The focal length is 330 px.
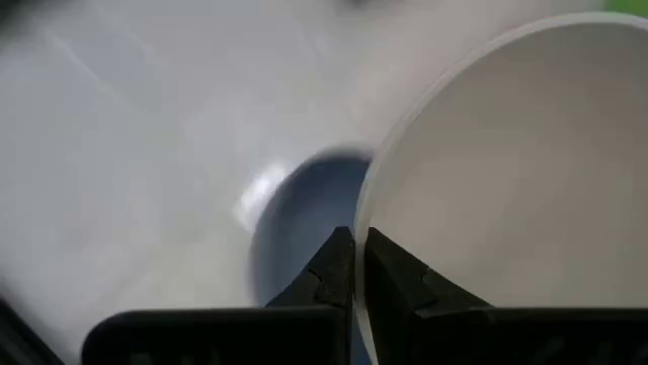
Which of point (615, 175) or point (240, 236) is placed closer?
point (615, 175)

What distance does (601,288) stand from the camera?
0.14 m

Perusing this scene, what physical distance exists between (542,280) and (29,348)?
1.101 ft

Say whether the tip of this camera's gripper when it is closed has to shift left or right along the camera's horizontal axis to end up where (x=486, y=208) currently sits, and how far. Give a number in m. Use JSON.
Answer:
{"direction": "right", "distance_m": 0.055}

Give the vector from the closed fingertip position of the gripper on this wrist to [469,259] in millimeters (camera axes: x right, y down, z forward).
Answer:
(48, 11, 25)

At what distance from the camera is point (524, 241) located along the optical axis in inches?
5.47

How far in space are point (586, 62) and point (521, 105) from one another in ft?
0.08

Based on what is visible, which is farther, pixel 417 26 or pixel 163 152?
pixel 417 26

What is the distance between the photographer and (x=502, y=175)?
0.13 meters

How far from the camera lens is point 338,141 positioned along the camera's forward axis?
1.048 feet

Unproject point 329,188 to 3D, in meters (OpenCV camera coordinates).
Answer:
(0.002, 0.002, 0.304)

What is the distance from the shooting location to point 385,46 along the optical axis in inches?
13.62

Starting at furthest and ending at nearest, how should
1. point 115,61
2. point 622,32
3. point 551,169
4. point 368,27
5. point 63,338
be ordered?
point 368,27 > point 115,61 > point 63,338 > point 551,169 > point 622,32

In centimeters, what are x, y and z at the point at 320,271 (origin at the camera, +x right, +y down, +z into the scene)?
(-0.1, 1.9, 7.3)

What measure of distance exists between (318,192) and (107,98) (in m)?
0.21

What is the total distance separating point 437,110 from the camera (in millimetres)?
112

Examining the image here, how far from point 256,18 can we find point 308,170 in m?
0.17

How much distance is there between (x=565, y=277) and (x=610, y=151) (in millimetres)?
55

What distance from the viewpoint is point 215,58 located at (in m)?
0.32

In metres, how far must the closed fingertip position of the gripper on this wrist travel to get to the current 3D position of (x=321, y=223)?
0.19

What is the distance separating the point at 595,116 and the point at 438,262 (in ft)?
0.27

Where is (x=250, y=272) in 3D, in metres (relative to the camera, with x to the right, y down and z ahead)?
(-0.067, 0.076, 0.287)

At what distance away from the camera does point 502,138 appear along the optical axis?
0.12 metres

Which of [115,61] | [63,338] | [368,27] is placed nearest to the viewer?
[63,338]

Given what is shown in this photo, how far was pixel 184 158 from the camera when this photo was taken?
0.30 metres

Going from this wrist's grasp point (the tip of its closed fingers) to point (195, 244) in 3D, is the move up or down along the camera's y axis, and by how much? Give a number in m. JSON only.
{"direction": "down", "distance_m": 0.033}
